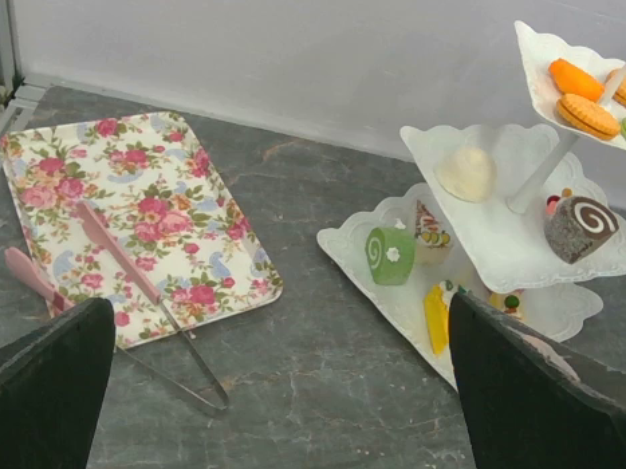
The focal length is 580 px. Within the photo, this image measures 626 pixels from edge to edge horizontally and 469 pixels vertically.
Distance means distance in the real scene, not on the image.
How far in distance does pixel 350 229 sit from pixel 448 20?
26.9 cm

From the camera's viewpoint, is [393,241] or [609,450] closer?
[609,450]

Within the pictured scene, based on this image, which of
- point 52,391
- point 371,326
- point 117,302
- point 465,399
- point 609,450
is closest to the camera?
point 609,450

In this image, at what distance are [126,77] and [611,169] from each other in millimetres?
669

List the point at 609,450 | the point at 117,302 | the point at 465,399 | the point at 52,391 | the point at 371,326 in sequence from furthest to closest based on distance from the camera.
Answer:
the point at 371,326, the point at 117,302, the point at 465,399, the point at 52,391, the point at 609,450

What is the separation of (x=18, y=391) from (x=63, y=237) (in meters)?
0.50

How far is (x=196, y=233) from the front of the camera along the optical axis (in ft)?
1.97

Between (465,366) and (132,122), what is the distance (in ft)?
2.06

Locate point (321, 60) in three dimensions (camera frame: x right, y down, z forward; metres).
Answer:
(0.009, -0.213, 0.715)

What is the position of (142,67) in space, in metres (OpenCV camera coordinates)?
(-0.216, -0.211, 0.725)

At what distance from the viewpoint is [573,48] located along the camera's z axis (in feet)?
1.67

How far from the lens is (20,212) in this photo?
1.825 ft

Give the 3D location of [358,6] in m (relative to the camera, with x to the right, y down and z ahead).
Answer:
(0.051, -0.261, 0.665)

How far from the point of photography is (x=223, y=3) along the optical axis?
2.181 ft

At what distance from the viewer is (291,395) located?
513 millimetres

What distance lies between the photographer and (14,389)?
0.302 feet

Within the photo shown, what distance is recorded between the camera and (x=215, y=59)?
2.345ft

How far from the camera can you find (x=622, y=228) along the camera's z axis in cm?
55.9

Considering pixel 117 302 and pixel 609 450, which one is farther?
pixel 117 302

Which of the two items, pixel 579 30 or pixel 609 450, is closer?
pixel 609 450

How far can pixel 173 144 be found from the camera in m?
0.68

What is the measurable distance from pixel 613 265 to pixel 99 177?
0.52 meters

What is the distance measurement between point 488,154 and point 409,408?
0.26 meters
